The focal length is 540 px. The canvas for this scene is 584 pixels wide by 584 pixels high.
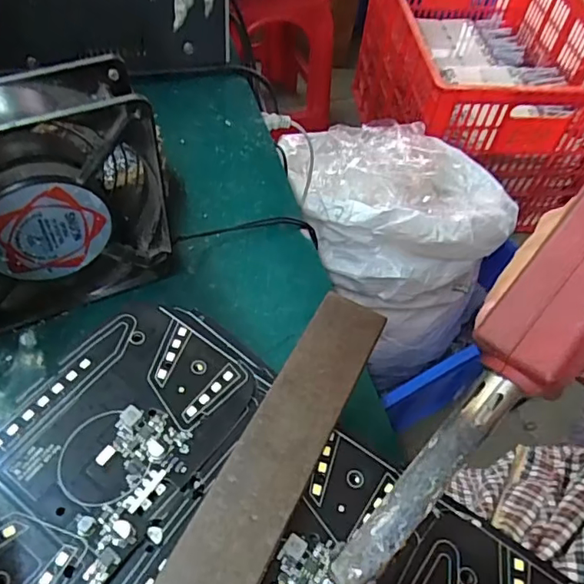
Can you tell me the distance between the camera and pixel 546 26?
5.221 ft

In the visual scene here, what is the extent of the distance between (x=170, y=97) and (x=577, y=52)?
141.7 cm

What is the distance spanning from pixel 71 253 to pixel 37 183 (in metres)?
0.048

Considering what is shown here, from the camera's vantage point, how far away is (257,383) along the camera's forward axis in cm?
23.7

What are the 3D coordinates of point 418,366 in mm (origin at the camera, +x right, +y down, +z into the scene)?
(223, 133, 978)

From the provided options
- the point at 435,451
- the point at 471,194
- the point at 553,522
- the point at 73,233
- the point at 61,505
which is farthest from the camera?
the point at 471,194

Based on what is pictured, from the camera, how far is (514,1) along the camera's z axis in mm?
1745

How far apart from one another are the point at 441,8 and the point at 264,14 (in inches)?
32.54

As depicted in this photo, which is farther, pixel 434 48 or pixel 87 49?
pixel 434 48

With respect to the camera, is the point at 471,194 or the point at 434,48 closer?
the point at 471,194

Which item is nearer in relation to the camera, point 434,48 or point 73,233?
point 73,233

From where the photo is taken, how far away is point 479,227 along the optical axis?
771 millimetres

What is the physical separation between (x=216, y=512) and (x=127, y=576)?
3.8 cm

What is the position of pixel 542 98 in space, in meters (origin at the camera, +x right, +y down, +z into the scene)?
(0.507, -0.393, 1.115)

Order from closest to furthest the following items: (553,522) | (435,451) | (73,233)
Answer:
(435,451) → (73,233) → (553,522)

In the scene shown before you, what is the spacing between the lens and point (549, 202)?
1.390m

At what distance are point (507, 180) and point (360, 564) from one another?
4.252 feet

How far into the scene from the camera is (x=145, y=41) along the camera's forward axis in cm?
39.3

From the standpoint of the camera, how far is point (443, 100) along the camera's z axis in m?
1.095

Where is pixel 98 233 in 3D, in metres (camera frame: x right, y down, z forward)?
(-0.098, -0.029, 0.265)

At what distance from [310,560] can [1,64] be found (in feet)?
1.275

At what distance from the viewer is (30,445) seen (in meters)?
0.205

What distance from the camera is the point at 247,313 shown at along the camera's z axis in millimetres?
305
